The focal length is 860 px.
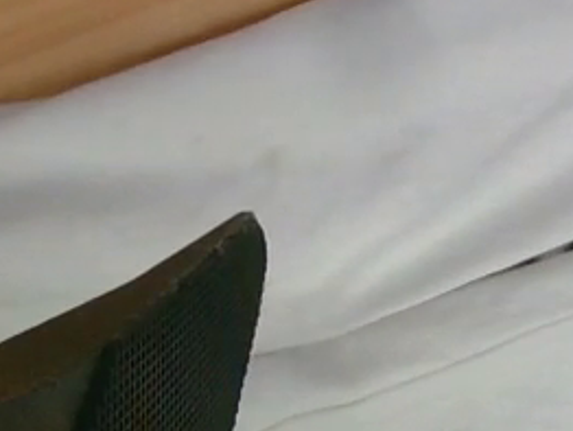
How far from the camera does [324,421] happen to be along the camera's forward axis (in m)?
0.32

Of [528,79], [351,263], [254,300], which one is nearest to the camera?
[254,300]

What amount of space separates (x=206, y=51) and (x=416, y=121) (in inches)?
2.66

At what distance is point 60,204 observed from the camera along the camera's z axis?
0.960ft

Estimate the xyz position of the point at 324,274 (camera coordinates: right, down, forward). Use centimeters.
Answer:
(1.4, 2.0, 29.6)

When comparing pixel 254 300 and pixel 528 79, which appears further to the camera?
pixel 528 79

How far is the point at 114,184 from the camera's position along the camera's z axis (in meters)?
0.28

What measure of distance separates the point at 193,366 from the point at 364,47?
0.16 m

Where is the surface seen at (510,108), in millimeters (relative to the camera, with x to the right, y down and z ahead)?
(70, -34, 262)

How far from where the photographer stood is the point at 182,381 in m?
0.11

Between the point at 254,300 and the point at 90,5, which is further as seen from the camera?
the point at 90,5

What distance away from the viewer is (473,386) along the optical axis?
0.31 meters

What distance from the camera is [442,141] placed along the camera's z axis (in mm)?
269

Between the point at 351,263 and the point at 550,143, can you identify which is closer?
the point at 550,143

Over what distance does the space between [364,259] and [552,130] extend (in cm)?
7.7

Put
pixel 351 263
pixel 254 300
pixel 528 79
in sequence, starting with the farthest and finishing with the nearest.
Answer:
pixel 351 263 → pixel 528 79 → pixel 254 300

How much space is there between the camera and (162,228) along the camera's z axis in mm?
289

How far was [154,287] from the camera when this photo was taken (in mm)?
114

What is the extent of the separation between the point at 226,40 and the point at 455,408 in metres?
0.15

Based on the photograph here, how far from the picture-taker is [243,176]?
0.28 meters

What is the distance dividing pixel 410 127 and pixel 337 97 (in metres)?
0.03

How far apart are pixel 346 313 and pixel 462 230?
0.168 feet

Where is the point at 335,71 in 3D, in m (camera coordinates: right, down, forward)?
(0.015, -0.044, 0.262)
